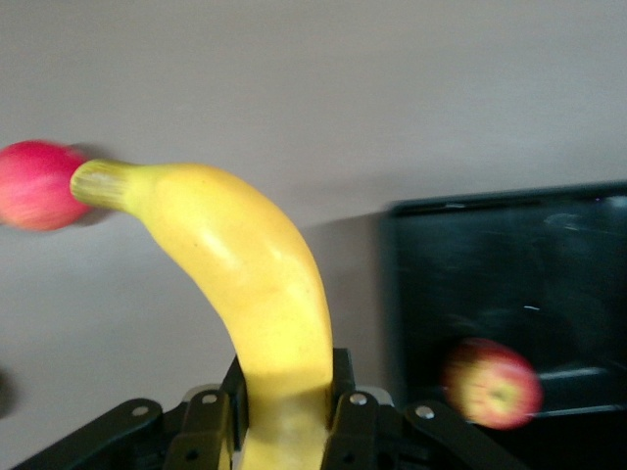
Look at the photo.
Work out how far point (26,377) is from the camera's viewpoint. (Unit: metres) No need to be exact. 0.37 metres.
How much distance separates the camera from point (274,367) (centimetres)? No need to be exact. 13 centimetres.
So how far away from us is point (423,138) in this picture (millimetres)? 356 millimetres.
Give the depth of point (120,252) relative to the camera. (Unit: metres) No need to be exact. 0.36 metres.
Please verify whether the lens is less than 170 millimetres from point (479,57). No.
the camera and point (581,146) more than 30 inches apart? No.
